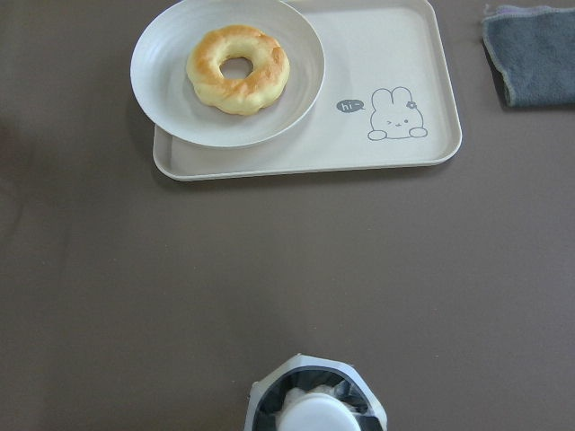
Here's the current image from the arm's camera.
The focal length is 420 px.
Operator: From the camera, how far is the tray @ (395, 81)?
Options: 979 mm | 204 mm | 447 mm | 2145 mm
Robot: 447 mm
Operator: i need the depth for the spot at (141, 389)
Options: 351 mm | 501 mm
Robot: 351 mm
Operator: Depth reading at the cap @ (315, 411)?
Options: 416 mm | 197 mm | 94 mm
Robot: 197 mm
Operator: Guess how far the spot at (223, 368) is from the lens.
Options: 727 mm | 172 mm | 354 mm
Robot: 354 mm
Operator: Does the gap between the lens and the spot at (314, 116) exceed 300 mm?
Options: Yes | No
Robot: Yes
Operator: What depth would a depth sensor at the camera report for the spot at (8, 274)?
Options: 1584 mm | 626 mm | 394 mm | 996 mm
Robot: 394 mm
